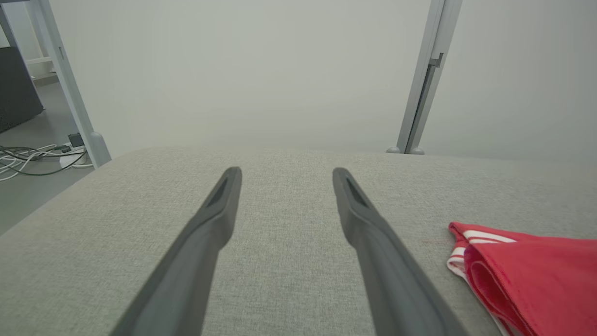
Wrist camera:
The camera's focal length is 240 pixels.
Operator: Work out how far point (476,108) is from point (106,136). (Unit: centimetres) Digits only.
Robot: 117.4
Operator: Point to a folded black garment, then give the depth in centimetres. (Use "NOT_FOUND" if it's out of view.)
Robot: NOT_FOUND
